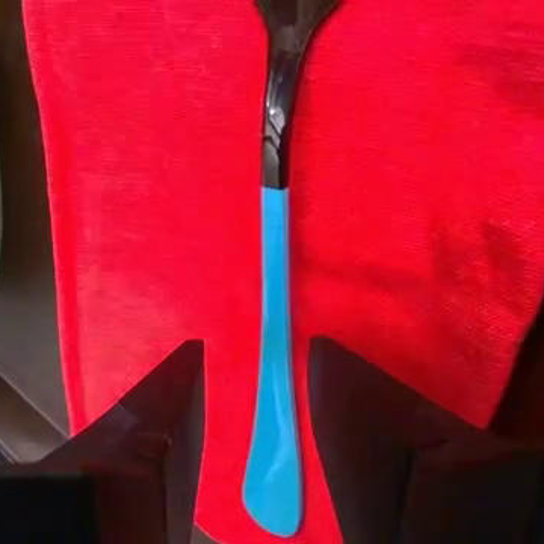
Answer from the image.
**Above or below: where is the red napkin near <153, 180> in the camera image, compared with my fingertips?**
Above.

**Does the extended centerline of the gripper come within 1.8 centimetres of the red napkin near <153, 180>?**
No.

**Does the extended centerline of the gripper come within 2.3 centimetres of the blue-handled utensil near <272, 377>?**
Yes.

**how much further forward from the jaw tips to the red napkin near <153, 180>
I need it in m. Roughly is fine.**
0.03

